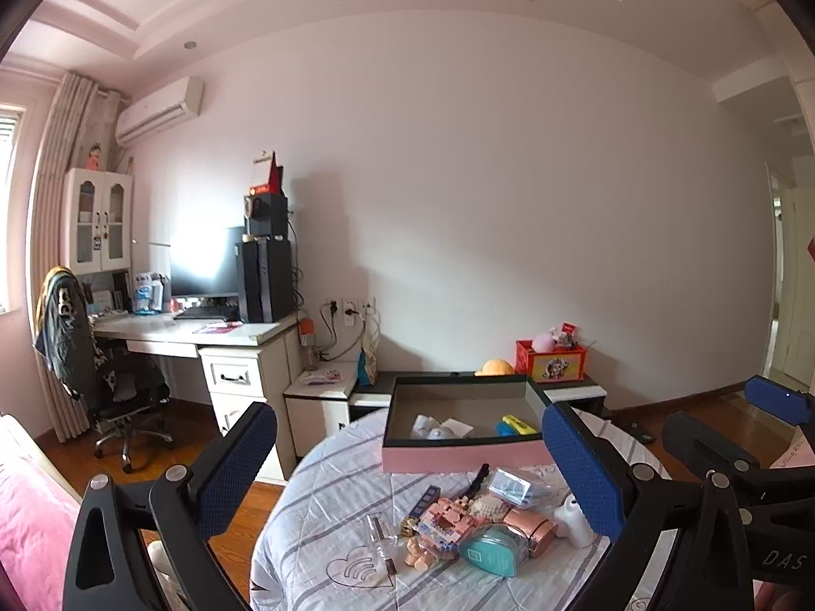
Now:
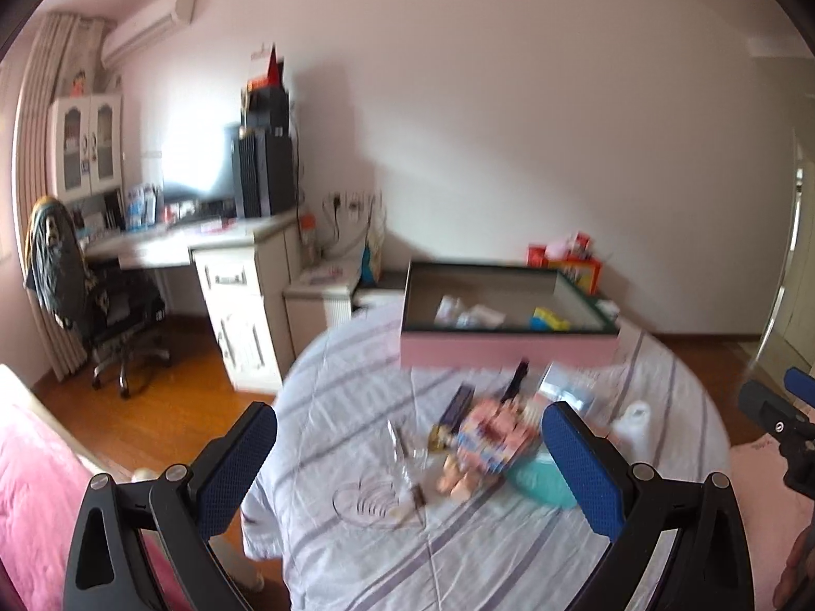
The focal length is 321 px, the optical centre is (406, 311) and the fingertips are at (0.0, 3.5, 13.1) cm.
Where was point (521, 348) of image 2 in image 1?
[485, 453]
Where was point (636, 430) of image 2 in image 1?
[572, 516]
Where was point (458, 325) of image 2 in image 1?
[431, 436]
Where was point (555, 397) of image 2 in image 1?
[502, 494]
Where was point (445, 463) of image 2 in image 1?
[408, 545]
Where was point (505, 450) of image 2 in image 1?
[452, 535]
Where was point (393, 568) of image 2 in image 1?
out of view
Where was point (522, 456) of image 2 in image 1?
[468, 539]
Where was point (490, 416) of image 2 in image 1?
[442, 510]
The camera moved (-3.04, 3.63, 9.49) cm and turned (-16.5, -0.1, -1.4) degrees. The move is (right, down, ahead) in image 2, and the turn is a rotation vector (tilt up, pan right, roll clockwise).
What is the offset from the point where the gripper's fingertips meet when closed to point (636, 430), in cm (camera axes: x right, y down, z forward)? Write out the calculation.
In image 1: (572, 516)
Lens distortion: too large to triangulate
Depth: about 21.2 cm
Right of the camera: about 20.1 cm
Down from the camera: about 10.4 cm
Offset = (right, down, depth) - fingertips = (20.1, 10.4, 21.2) - (0.0, 3.5, 13.1) = (20.1, 6.9, 8.1) cm
Is that point where the fingertips would close? no
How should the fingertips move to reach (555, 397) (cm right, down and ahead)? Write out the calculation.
In image 1: (502, 494)
Lens distortion: noticeable, but triangulation still works here
With the camera's turn undone = (502, 494) rotated by (16.5, 0.1, 1.4) degrees = (489, 388)
Disparity in x = 489 - 555 = -66 px
Pixels from centre = 489 - 406 = 83 px
Depth = (focal length * move right - pixels from centre * move ahead) / disparity = (321 * (-3.04) - 83 * 9.49) / (-66) = (-975.84 - 787.67) / (-66) = -1763.51 / (-66) = 26.7 cm
Right of the camera: about 13.8 cm
Down from the camera: about 8.0 cm
Offset = (right, down, depth) - fingertips = (13.8, 8.0, 26.7) - (0.0, 3.5, 13.1) = (13.8, 4.5, 13.6) cm
Is that point where the fingertips would close? no
